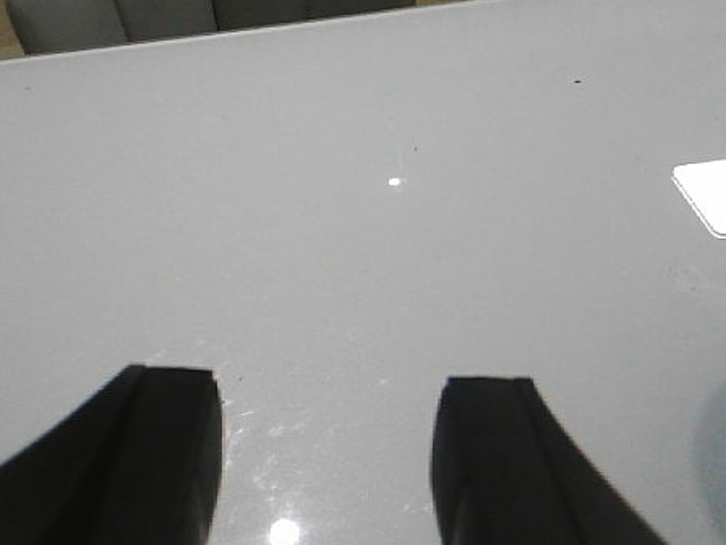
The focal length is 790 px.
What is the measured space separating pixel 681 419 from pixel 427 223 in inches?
8.35

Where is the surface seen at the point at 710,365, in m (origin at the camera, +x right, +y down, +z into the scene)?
(0.191, 0.051, 0.451)

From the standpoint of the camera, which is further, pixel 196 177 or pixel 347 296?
pixel 196 177

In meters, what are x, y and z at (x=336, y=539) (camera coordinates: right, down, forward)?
(-0.013, 0.128, 0.388)

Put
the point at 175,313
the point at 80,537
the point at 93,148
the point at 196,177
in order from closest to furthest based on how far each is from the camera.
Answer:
the point at 80,537
the point at 175,313
the point at 196,177
the point at 93,148

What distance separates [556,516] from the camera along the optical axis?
0.277 ft

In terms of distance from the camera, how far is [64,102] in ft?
2.378

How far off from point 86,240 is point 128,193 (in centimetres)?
5.8

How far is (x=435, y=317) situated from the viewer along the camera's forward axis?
0.493 m

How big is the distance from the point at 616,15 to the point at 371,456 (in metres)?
0.546

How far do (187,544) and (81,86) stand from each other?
734 mm

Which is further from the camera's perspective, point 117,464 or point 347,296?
point 347,296

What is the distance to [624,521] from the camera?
8.3cm

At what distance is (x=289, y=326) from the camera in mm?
495

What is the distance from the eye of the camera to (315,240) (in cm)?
55.6

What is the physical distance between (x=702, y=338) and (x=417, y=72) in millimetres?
366

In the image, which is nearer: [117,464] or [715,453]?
[117,464]

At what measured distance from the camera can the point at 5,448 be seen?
0.441 m

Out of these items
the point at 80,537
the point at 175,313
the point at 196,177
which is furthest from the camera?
the point at 196,177

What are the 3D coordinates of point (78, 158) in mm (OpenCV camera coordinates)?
(-238, -95, 655)

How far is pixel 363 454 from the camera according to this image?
1.384ft

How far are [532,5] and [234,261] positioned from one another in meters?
0.449

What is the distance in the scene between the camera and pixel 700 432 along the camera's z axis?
41.9cm
